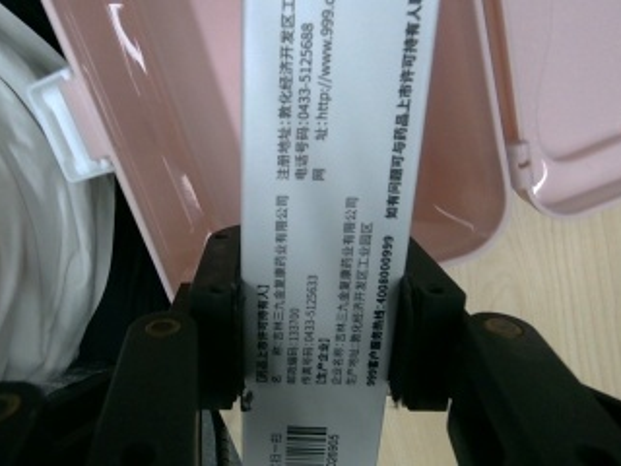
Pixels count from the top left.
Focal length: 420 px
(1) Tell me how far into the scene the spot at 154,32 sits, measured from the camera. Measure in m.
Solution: 0.262 m
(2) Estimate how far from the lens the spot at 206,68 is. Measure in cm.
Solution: 27.4 cm
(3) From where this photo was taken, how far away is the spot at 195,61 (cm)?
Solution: 27.1 cm
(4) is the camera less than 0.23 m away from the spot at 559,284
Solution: no
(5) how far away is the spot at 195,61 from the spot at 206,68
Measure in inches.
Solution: 0.3 in
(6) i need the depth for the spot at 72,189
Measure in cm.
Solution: 31.7 cm
